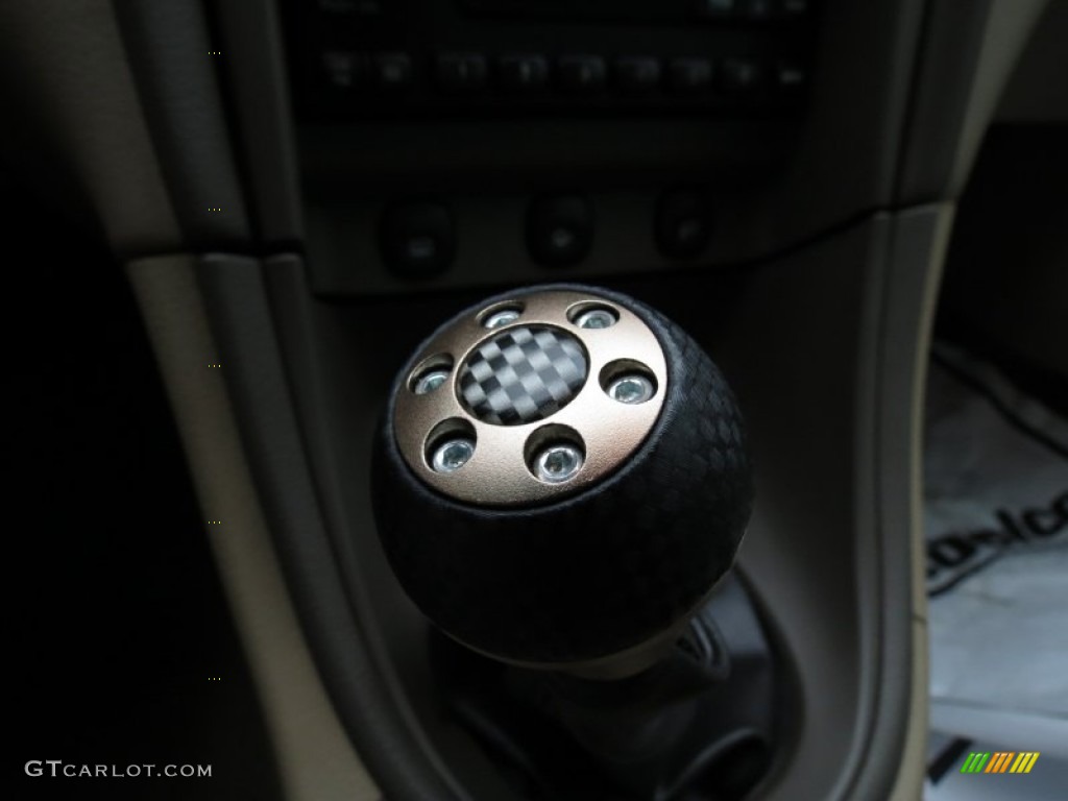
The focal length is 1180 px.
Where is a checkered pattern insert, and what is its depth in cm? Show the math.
Location: (523, 374)
Edges: (460, 396), (585, 355)
Size in pixels = sqrt((585 - 460)^2 + (396 - 355)^2) = 132 px
Physical size: about 1.9 cm
Depth = focal length * physical size / size in pixels = 1180 * 1.9 / 132 = 17.0 cm
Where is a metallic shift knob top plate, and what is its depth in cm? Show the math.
Location: (530, 398)
Edges: (397, 445), (662, 352)
Size in pixels = sqrt((662 - 397)^2 + (445 - 352)^2) = 281 px
Physical size: about 4.1 cm
Depth = focal length * physical size / size in pixels = 1180 * 4.1 / 281 = 17.2 cm
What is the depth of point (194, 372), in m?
0.21
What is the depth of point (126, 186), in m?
0.21
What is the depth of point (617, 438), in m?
0.16
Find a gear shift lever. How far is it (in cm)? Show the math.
Location: (563, 481)
Edges: (534, 288), (588, 673)
Size in pixels = sqrt((588 - 534)^2 + (673 - 288)^2) = 389 px
Physical size: about 5.5 cm
Depth = focal length * physical size / size in pixels = 1180 * 5.5 / 389 = 16.7 cm
